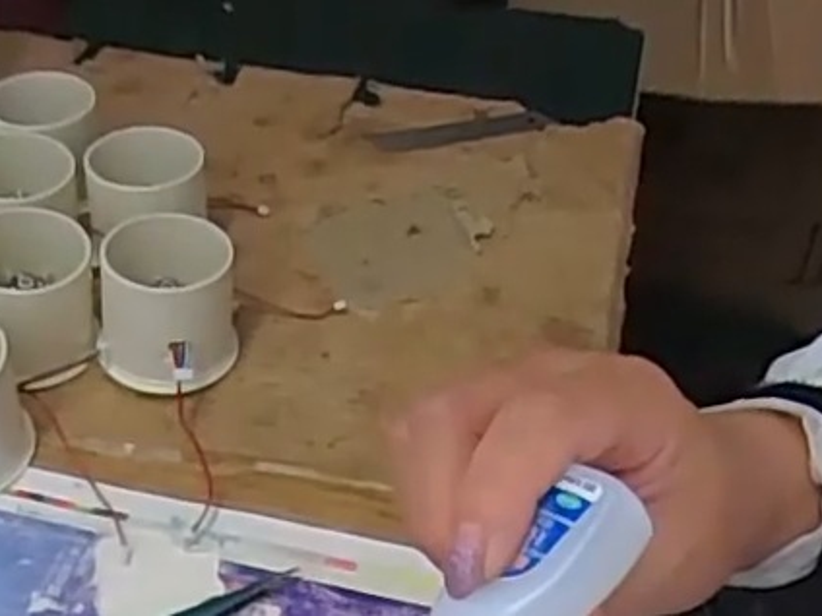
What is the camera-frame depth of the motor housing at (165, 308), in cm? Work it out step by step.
Edge pixels: (169, 213), (169, 395)
True span across the line of sight: about 7.2 cm
Apparent span = 395 - 213 = 182 px
Focal length: about 1150 px
Distance = focal length * true span / apparent span = 1150 * 7.2 / 182 = 45.5 cm
